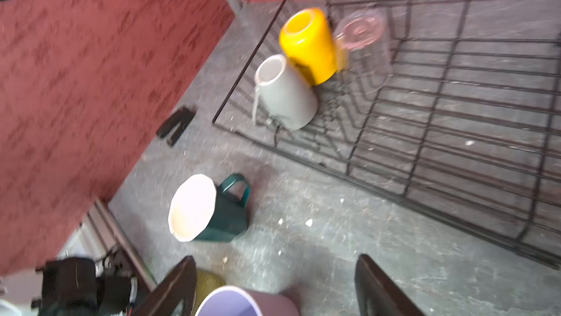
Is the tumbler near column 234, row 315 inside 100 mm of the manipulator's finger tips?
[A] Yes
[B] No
[B] No
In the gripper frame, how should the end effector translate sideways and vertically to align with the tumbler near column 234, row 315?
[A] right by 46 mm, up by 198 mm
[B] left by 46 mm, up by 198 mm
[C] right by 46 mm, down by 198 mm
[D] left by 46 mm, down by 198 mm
[D] left by 46 mm, down by 198 mm
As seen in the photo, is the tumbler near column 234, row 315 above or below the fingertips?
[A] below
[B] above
[A] below
